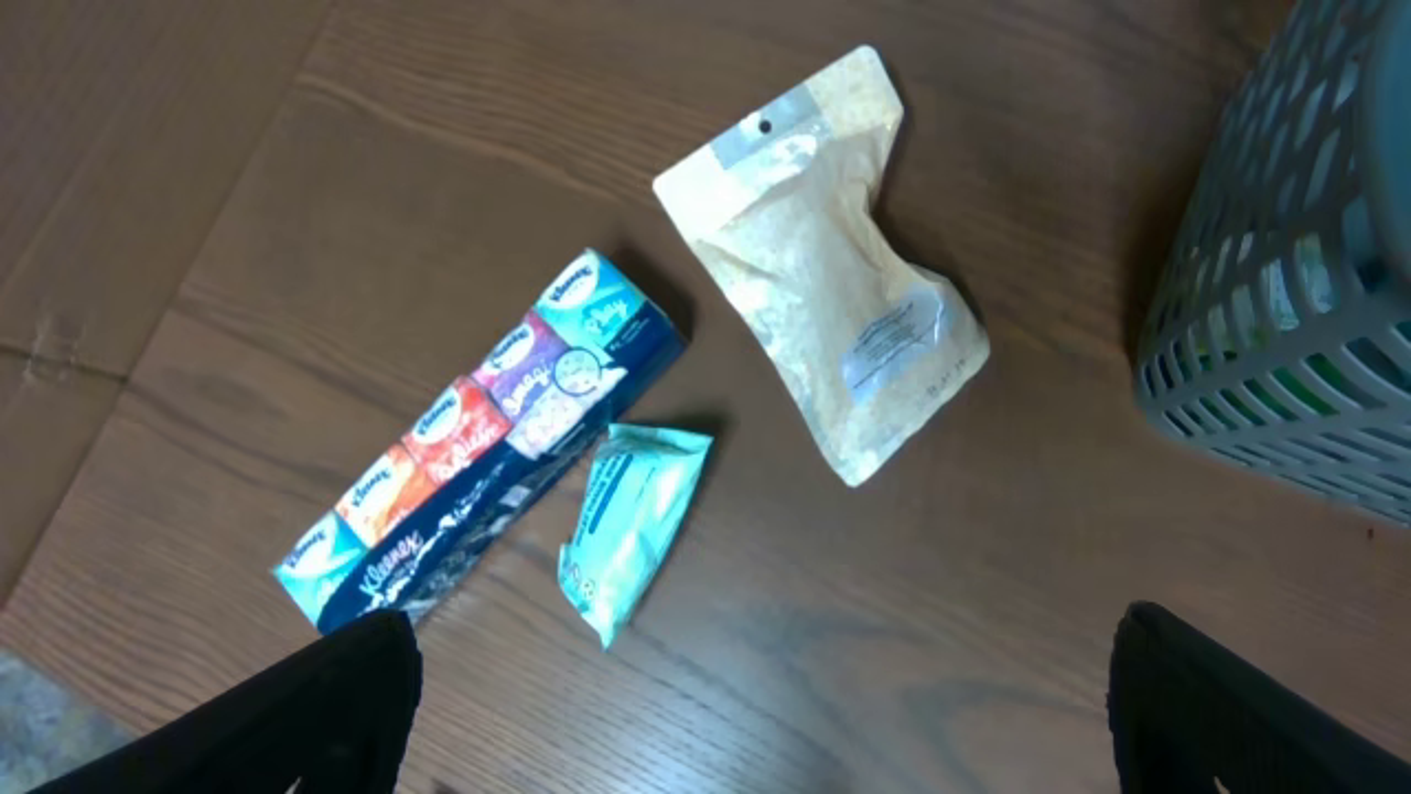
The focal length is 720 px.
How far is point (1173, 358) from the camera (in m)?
0.329
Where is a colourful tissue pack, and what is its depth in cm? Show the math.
Location: (512, 422)
Endpoints: (316, 625), (640, 291)
Size in pixels = √((640 − 316)² + (625 − 291)²) = 465 px
True size ≈ 26.4 cm
Depth = focal length × true size / size in pixels = 720 × 26.4 / 465 = 40.9 cm
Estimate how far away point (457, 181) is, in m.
0.510
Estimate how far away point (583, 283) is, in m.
0.417
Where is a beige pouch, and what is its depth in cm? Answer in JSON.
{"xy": [865, 327], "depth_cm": 39.6}
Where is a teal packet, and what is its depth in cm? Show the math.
Location: (644, 475)
Endpoints: (586, 618), (662, 427)
Size in pixels = √((662 − 586)² + (618 − 427)²) = 206 px
True size ≈ 11.5 cm
Depth = focal length × true size / size in pixels = 720 × 11.5 / 206 = 40.2 cm
